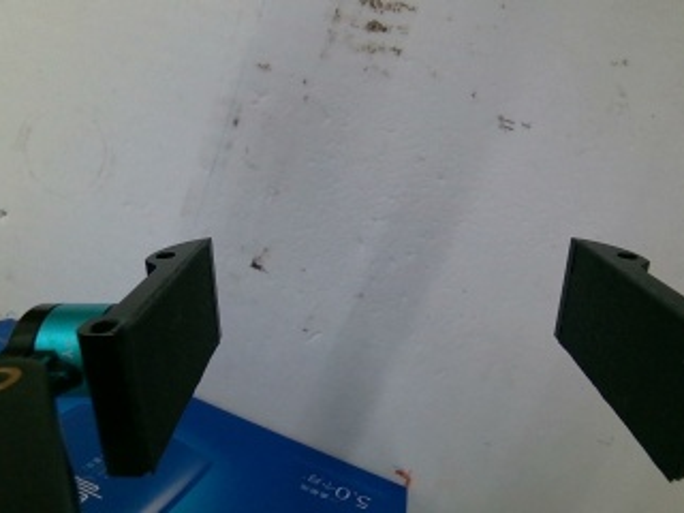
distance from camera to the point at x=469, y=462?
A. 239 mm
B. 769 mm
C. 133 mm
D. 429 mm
A. 239 mm
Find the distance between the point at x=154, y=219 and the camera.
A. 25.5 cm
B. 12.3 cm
A. 25.5 cm
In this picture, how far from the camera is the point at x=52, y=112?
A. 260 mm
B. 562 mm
A. 260 mm
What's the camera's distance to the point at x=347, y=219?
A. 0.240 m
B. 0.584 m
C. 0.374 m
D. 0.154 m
A. 0.240 m
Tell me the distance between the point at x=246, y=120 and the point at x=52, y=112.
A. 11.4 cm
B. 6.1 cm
A. 11.4 cm
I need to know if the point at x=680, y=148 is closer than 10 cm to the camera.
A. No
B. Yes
A. No
